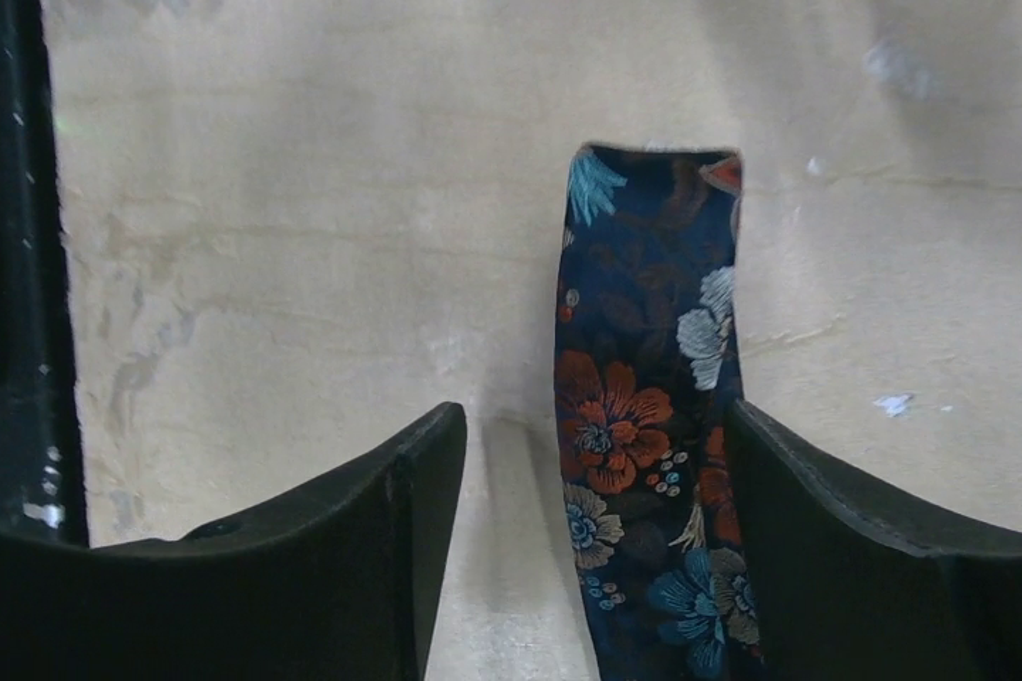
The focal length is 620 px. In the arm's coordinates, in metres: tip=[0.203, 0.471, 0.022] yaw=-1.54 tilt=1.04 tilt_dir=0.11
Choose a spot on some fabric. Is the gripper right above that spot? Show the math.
Fabric: pixel (649, 383)
Where the gripper would land: (593, 413)
Offset right in the image ≈ 0.015 m
Offset up in the image ≈ 0.005 m
Image right, in the arm's axes = (cos(yaw), sin(yaw)) = (cos(-1.54), sin(-1.54)) = (0.031, -1.000)
Image up, in the arm's axes = (-sin(yaw), cos(yaw)) = (1.000, 0.031)
Move = offset right · image right + offset up · image up = 0.015 · (0.031, -1.000) + 0.005 · (1.000, 0.031) = (0.005, -0.015) m
Target = tip + move = (0.203, 0.471) + (0.005, -0.015) = (0.208, 0.456) m
Length of the move = √(0.005² + (-0.015)²) = 0.016 m
Lined up (within 0.02 m)? 0.016 < 0.02, so yes
